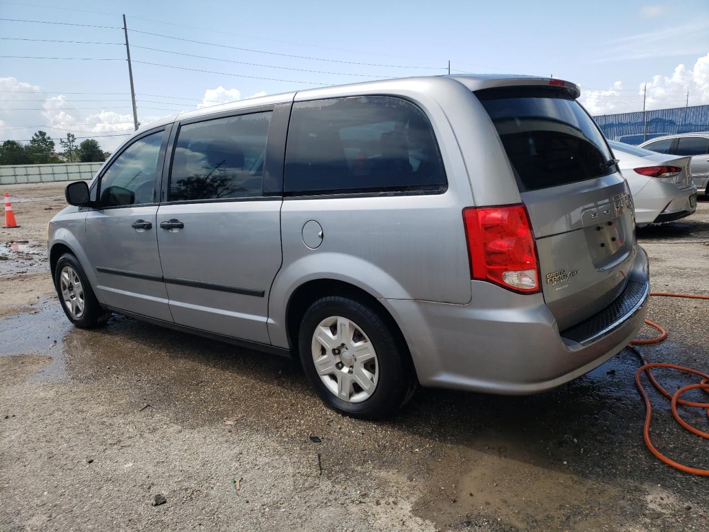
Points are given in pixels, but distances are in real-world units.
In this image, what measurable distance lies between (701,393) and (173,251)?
3514mm

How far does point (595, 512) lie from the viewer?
2.31m

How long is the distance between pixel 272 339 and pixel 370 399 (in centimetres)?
80

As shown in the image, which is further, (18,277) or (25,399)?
(18,277)

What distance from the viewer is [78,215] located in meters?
5.01

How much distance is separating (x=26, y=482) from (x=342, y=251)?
197 centimetres

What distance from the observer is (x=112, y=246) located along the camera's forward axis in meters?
4.60

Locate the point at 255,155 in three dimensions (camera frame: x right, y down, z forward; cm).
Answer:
(-62, -69, 350)

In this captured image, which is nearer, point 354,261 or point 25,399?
point 354,261

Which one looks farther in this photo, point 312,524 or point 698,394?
point 698,394

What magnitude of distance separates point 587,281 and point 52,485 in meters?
2.85

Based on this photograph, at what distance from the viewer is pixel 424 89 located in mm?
2783

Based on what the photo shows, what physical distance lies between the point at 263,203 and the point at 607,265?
77.5 inches

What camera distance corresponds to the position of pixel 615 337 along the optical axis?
283cm

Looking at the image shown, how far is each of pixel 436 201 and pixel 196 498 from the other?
5.84ft

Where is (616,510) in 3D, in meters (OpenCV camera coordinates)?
(1.09, 1.02, 2.31)

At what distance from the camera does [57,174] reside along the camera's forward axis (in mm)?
58312

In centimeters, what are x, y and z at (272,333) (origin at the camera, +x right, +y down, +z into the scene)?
(-51, 42, 348)

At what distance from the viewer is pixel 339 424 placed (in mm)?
3209

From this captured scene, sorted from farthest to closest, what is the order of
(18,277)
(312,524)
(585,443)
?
(18,277), (585,443), (312,524)

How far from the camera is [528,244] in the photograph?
2494 millimetres

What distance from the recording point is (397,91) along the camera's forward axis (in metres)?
2.89

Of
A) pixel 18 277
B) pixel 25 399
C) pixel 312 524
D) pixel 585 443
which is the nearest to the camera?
pixel 312 524
